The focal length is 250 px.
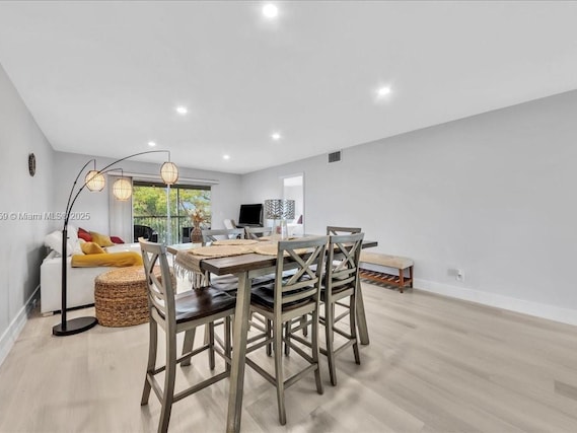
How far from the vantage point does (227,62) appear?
6.68ft

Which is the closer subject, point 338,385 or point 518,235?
point 338,385

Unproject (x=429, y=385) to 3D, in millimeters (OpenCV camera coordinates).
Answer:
(957, 1154, 1727)

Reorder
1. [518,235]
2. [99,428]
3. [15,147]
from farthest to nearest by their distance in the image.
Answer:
[518,235]
[15,147]
[99,428]

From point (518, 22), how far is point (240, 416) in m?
2.97

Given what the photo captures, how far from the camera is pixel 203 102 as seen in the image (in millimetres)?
2758

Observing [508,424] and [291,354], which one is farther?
[291,354]

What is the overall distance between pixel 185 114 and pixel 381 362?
330 centimetres

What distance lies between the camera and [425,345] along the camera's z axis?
224 cm

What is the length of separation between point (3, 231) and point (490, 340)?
4349 mm

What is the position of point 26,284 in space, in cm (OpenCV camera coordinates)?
(-295, 76, 278)

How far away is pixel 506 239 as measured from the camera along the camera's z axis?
305 cm

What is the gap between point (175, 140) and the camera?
411 cm

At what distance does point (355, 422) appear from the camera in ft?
4.65

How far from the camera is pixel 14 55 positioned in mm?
1898

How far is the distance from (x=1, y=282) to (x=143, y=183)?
4461mm

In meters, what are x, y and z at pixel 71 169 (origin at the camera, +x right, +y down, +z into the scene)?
(-4.38, -0.94, 4.99)

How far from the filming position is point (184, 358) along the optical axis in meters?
1.45

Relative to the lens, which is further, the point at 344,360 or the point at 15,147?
the point at 15,147

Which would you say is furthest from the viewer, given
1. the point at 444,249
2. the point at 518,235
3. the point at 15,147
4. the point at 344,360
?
the point at 444,249

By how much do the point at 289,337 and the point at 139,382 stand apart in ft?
3.53

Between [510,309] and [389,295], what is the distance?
1.31 m

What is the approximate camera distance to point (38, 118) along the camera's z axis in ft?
10.3
